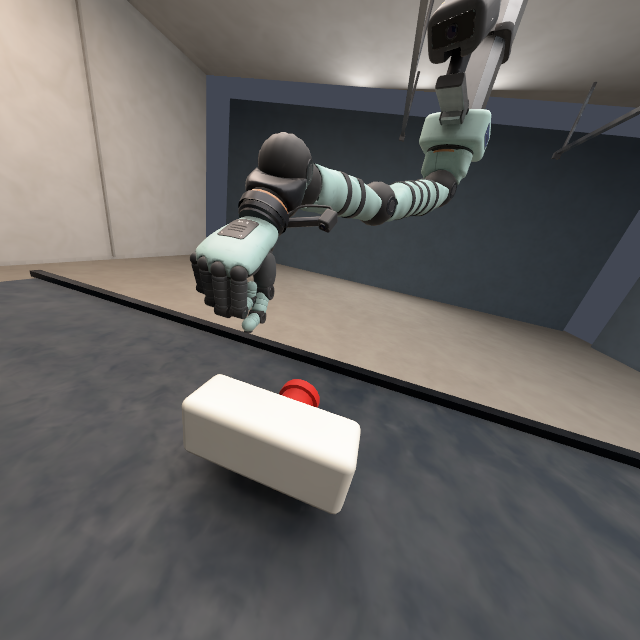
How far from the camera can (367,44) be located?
314.1 centimetres

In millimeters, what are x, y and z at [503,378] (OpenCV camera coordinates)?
(1973, 629, 2458)

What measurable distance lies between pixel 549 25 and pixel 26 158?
19.982 feet

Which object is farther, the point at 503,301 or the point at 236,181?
the point at 236,181

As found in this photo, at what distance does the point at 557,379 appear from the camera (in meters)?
2.693

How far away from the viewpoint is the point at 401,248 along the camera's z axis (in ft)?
18.164

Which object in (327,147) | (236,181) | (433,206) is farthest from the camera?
(236,181)

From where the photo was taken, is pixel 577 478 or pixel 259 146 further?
pixel 259 146

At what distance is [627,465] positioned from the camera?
348mm

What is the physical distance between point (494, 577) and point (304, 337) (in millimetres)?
2315

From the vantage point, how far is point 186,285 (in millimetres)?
3345

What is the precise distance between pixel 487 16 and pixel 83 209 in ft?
16.027

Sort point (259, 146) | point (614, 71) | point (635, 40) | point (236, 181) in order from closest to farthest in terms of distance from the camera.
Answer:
point (635, 40) < point (614, 71) < point (259, 146) < point (236, 181)

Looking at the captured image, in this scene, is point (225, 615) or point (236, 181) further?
point (236, 181)

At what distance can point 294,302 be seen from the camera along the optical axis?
354.1cm

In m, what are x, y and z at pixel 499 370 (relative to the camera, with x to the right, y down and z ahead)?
(2.063, 0.580, 2.627)

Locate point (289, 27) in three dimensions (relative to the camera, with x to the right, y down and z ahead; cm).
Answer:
(-41.6, -399.0, 311.8)

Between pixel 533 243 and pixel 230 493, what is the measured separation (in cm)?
677.3

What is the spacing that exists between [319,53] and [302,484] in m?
5.320

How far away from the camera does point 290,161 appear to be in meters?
0.292

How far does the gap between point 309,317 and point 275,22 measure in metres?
4.006

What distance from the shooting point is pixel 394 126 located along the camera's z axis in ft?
15.905

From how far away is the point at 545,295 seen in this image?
5.072m
